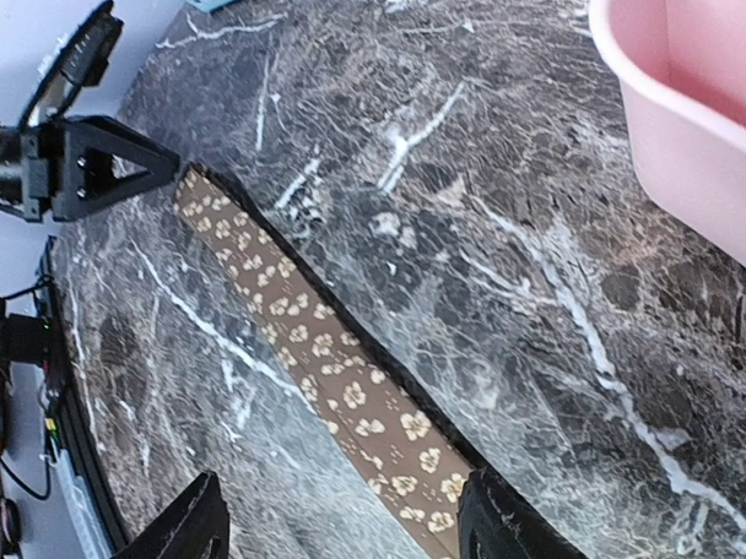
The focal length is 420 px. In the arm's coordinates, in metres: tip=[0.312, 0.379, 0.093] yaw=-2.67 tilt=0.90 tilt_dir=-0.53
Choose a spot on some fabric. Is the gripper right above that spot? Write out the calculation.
Fabric: at (398, 449)
Going straight down, the gripper lands at: (450, 455)
Error right in the picture ≈ -0.023 m
Error up in the picture ≈ 0.003 m
Picture right, in the arm's axes = (cos(yaw), sin(yaw)) = (cos(-2.67), sin(-2.67)) = (-0.891, -0.454)
Picture up, in the arm's axes = (-sin(yaw), cos(yaw)) = (0.454, -0.891)
Move = error right × picture right + error up × picture up = -0.023 × (-0.891, -0.454) + 0.003 × (0.454, -0.891) = (0.022, 0.008) m
New position = tip + move = (0.312, 0.379) + (0.022, 0.008) = (0.334, 0.387) m
Length of the move = √(0.022² + 0.008²) = 0.023 m
Lined up (within 0.02 m)? 0.023 ≥ 0.02, so no
